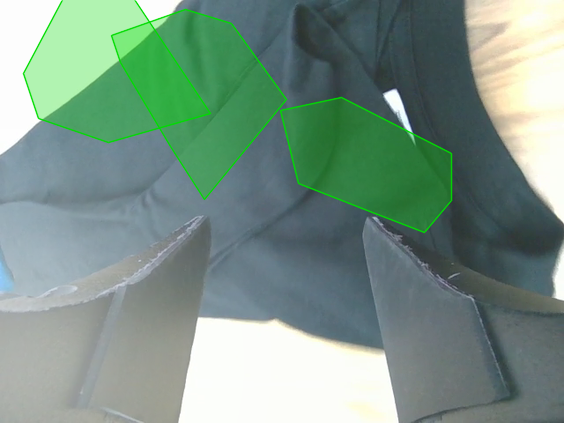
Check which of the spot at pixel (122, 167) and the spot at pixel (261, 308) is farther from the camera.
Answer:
the spot at pixel (122, 167)
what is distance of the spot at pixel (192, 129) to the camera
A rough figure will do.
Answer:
around 10 inches
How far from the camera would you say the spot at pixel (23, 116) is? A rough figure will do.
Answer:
around 17 inches
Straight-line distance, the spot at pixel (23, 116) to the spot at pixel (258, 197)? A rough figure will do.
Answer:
around 15 inches
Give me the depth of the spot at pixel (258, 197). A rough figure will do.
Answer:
around 9 inches
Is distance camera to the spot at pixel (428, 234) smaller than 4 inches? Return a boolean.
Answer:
false
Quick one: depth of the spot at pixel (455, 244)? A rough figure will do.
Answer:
around 7 inches
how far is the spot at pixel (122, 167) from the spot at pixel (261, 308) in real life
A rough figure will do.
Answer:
around 8 inches
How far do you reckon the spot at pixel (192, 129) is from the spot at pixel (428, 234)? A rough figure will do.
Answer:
around 7 inches
